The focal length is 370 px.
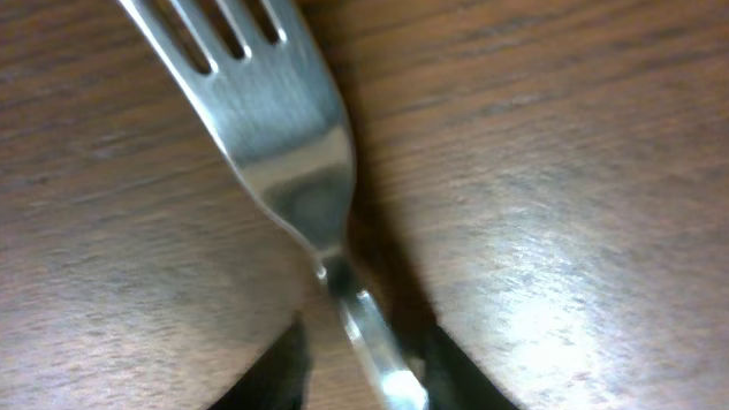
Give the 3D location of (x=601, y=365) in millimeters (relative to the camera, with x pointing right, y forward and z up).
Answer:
(65, 102, -44)

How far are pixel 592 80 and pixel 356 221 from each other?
0.056 m

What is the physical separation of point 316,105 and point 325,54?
0.033 feet

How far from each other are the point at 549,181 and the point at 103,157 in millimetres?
96

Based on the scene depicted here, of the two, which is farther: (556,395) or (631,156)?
(556,395)

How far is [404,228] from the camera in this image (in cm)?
8.5

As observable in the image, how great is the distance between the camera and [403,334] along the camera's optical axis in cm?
9.7

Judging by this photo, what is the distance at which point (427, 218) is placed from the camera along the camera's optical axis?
0.276 ft

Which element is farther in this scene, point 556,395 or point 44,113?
point 556,395

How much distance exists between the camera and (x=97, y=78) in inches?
2.84

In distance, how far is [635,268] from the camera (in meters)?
0.090

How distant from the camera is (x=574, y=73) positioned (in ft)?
0.237

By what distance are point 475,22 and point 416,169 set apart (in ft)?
0.098

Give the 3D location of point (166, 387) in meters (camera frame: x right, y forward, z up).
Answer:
(-0.056, 0.104, -0.052)

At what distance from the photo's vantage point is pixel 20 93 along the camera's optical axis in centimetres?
7.3

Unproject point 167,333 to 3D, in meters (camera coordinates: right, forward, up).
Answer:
(-0.051, 0.097, -0.034)

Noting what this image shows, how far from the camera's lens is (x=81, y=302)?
0.093 m

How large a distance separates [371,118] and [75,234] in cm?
7.3

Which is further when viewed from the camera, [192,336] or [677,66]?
[192,336]

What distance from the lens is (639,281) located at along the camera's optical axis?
91 mm

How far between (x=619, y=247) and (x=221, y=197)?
3.62 inches
